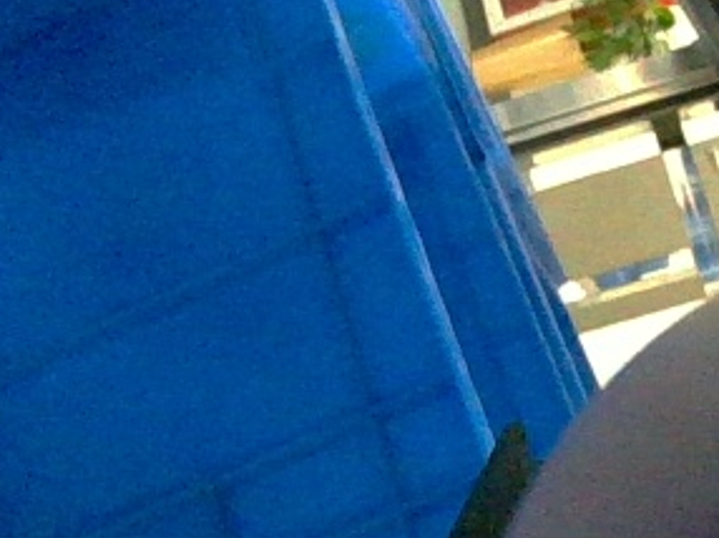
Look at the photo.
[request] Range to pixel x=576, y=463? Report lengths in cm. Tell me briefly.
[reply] The camera is separated from pixel x=576, y=463 by 7.8 centimetres.
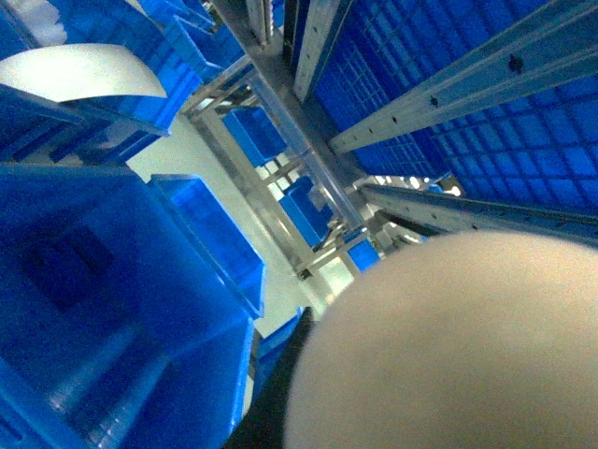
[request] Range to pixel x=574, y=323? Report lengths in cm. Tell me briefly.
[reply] The camera is separated from pixel x=574, y=323 by 6.2 centimetres.
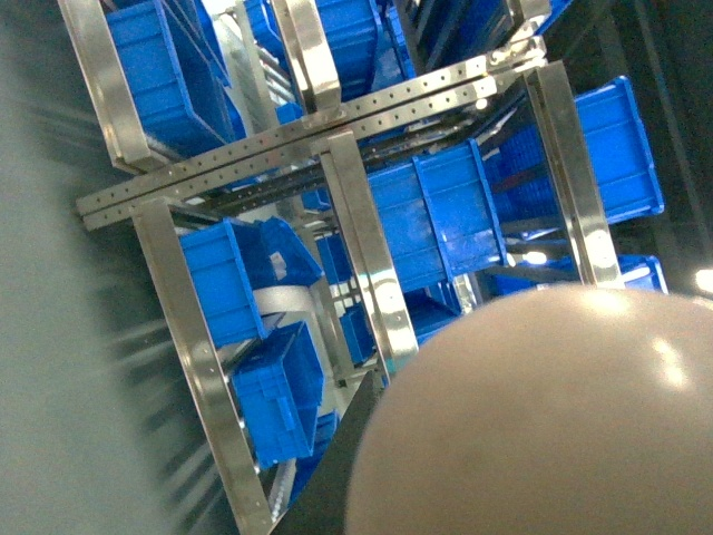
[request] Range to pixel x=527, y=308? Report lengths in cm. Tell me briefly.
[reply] The camera is separated from pixel x=527, y=308 by 7.2 centimetres.
